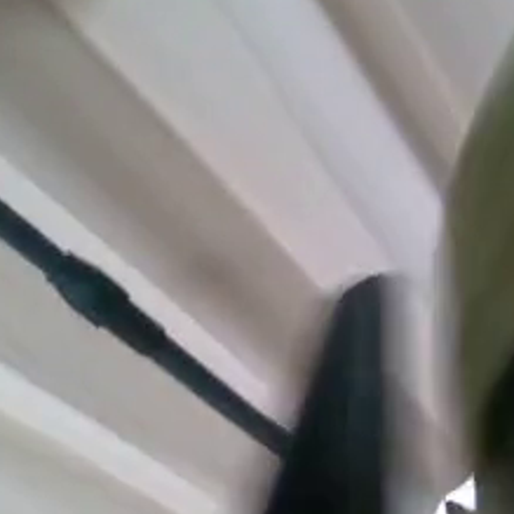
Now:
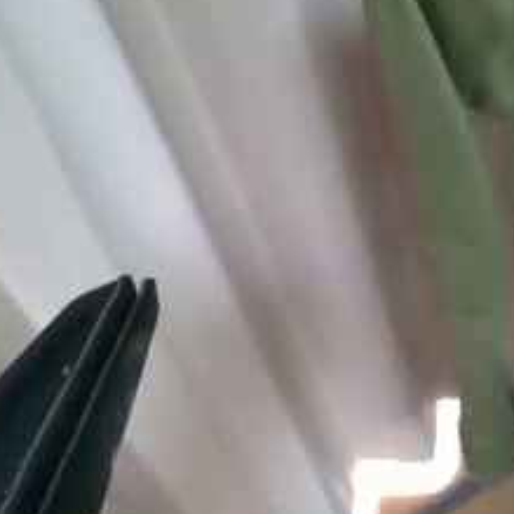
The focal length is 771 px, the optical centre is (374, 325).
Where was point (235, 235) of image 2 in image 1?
[455, 153]
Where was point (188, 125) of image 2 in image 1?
[395, 45]
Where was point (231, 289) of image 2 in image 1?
[442, 207]
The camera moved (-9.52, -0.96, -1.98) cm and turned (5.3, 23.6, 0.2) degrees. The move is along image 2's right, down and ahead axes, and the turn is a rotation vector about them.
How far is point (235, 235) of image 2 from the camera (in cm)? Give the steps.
In image 1: (455, 153)
Lens distortion: small
Corrected for the turn = (455, 153) rotated by (-5.3, -23.6, -0.2) degrees = (130, 222)
Parallax in x = 130 - 235 = -105 px
Pixels from centre = 130 - 374 = -244 px
Depth = (focal length * move right - pixels from centre * move ahead) / parallax = (771 * (-9.52) - (-244) * (-1.98)) / (-105) = (-7339.92 - 483.12) / (-105) = -7823.04 / (-105) = 74.5 cm
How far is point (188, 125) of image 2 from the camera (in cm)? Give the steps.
In image 1: (395, 45)
Lens distortion: small
Corrected for the turn = (395, 45) rotated by (-5.3, -23.6, -0.2) degrees = (65, 107)
Parallax in x = 65 - 188 = -123 px
Pixels from centre = 65 - 374 = -309 px
Depth = (focal length * move right - pixels from centre * move ahead) / parallax = (771 * (-9.52) - (-309) * (-1.98)) / (-123) = (-7339.92 - 611.82) / (-123) = -7951.74 / (-123) = 64.6 cm
